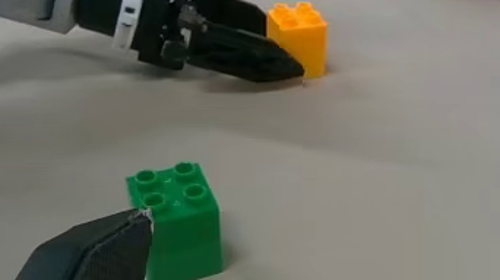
Prompt: Compare the depth of the orange-yellow cube at x=297, y=26 and the green cube at x=177, y=194. Which is farther?
(A) the orange-yellow cube
(B) the green cube
Response: A

Prompt: Figure out the length of the orange-yellow cube at x=297, y=26.
(A) 5 cm
(B) 10 cm
Response: A

Prompt: What's the minimum gripper opening that fits around the orange-yellow cube at x=297, y=26?
(A) 3 cm
(B) 5 cm
(C) 2 cm
(D) 1 cm
Response: A

